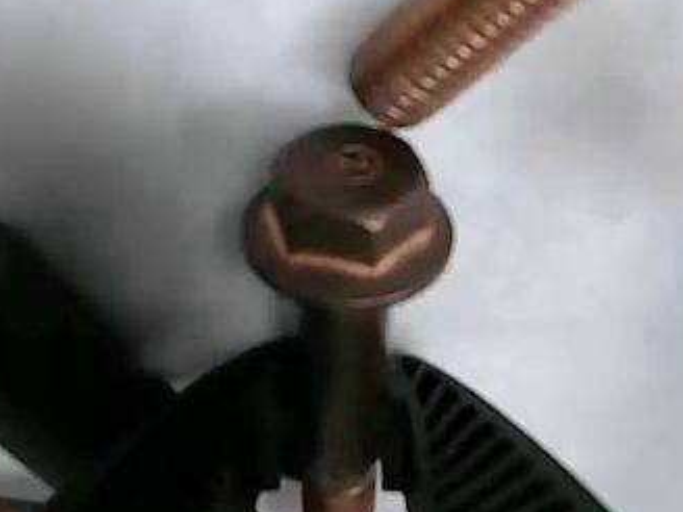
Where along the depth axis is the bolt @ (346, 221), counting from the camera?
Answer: Roughly 88 millimeters
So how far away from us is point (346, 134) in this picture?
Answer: Roughly 95 millimeters
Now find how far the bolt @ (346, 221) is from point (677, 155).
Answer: Roughly 39 millimeters
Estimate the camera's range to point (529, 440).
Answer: Roughly 109 millimeters
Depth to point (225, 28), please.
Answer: Roughly 92 millimeters
